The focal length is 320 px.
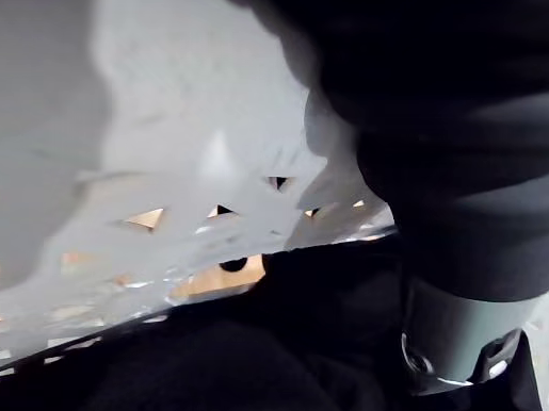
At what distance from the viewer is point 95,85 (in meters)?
0.043

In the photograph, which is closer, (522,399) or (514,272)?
(514,272)

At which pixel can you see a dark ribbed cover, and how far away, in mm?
(462, 124), 48 mm

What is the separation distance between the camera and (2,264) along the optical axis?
6.1cm

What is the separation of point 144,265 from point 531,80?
0.082 m

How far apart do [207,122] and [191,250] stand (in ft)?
0.133

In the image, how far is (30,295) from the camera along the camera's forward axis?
74mm

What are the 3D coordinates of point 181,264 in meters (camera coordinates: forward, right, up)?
(0.088, -0.026, -0.017)

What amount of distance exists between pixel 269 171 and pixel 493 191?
1.58 inches

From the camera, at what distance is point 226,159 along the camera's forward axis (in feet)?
0.202

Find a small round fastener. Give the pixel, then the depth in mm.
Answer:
(410, 365), 112 mm

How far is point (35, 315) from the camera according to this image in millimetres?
83

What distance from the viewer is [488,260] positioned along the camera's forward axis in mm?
67

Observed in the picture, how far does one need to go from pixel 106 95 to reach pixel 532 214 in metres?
0.070

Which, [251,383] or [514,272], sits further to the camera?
[251,383]

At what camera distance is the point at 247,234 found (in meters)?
0.089

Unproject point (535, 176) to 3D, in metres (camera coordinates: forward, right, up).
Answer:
(0.051, 0.039, 0.004)

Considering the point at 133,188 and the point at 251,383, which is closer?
the point at 133,188

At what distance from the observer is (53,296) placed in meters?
0.077
